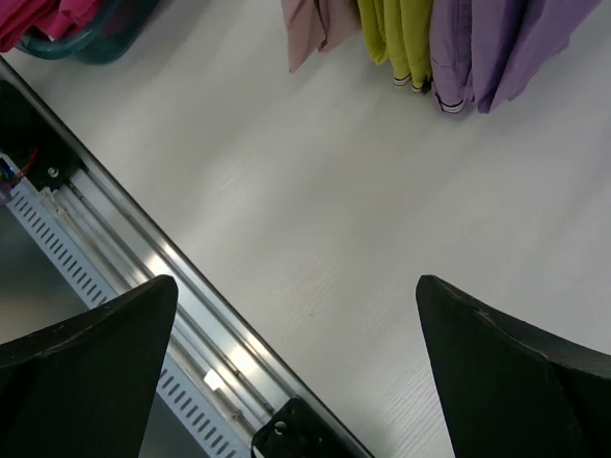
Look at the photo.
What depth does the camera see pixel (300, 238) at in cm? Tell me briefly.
I'd estimate 47.5 centimeters.
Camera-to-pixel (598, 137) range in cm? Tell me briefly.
Somewhere near 43.4 centimeters.
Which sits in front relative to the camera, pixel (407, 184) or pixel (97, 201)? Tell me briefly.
The closer one is pixel (407, 184).
